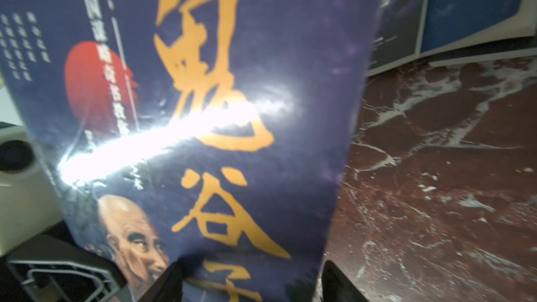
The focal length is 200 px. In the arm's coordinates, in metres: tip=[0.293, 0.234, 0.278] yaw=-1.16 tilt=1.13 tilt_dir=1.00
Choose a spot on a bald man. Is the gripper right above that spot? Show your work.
Bald man: at (141, 259)
Where the gripper would land: (409, 255)
Offset right in the image ≈ -0.046 m
Offset up in the image ≈ 0.004 m
Image right, in the arm's axes = (cos(yaw), sin(yaw)) = (cos(-1.16), sin(-1.16)) = (0.399, -0.917)
Image up, in the arm's axes = (-sin(yaw), cos(yaw)) = (0.917, 0.399)
Move = offset right × image right + offset up × image up = -0.046 × (0.399, -0.917) + 0.004 × (0.917, 0.399) = (-0.015, 0.044) m
Goal = tip + move = (0.293, 0.234) + (-0.015, 0.044) = (0.278, 0.278) m
Distance to move = √((-0.015)² + 0.044²) = 0.046 m
Lined up (within 0.02 m)? 0.046 ≥ 0.02, so no
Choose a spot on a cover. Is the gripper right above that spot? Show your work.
Cover: at (186, 92)
Where the gripper would land: (409, 255)
Offset right in the image ≈ 0.028 m, after correcting for the viewing angle (in raw pixels, the point is left of the landing spot)
Offset up in the image ≈ 0.052 m
Image right, in the arm's axes = (cos(yaw), sin(yaw)) = (cos(-1.16), sin(-1.16)) = (0.399, -0.917)
Image up, in the arm's axes = (-sin(yaw), cos(yaw)) = (0.917, 0.399)
Move = offset right × image right + offset up × image up = 0.028 × (0.399, -0.917) + 0.052 × (0.917, 0.399) = (0.059, -0.005) m
Goal = tip + move = (0.293, 0.234) + (0.059, -0.005) = (0.352, 0.229) m
Distance to move = √(0.059² + (-0.005)²) = 0.059 m
Lined up (within 0.02 m)? 0.059 ≥ 0.02, so no
